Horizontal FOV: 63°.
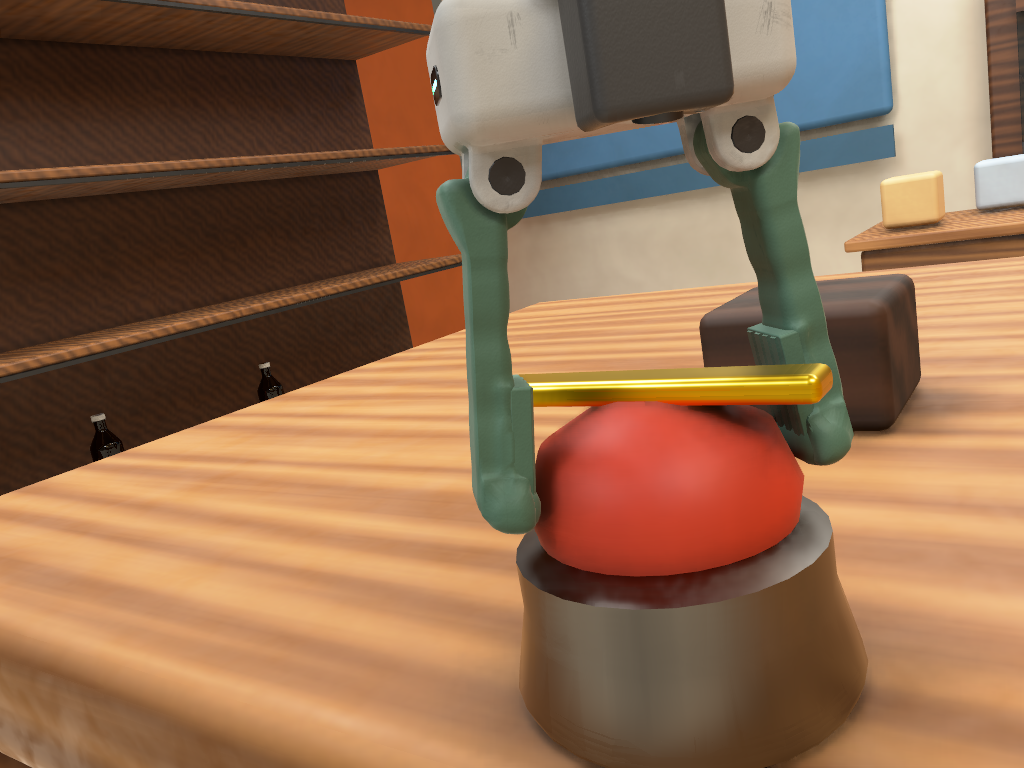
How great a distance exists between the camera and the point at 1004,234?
2.60m

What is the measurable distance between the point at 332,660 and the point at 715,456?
168mm

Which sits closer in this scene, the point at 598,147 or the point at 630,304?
the point at 630,304

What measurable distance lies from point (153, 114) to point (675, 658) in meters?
3.43

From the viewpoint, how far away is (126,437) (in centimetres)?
303.0

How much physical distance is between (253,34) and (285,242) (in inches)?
33.32

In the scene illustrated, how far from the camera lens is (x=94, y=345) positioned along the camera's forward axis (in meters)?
2.43

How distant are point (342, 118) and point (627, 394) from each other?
13.148 ft

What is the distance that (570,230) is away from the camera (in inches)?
203.76

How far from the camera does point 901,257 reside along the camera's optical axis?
110.62 inches

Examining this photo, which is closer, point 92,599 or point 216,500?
point 92,599

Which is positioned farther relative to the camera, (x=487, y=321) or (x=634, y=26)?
(x=487, y=321)

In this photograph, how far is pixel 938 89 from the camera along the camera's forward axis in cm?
390.9

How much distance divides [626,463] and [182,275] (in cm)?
331.8

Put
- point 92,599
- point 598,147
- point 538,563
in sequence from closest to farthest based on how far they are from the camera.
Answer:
point 538,563 < point 92,599 < point 598,147

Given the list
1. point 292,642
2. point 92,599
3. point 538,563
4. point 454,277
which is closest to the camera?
point 538,563

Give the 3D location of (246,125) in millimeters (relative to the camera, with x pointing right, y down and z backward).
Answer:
(-1111, -1082, -3496)

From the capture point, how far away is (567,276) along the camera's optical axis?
17.304 feet

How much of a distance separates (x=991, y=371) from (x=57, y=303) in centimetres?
298.0

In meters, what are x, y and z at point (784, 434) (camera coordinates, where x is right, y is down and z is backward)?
(0.080, 0.015, -0.244)

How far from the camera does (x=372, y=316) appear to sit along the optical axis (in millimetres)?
4080

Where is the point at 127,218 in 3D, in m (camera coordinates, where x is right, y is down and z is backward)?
(-1.406, -0.605, -3.054)

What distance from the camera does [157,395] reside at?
313.4cm
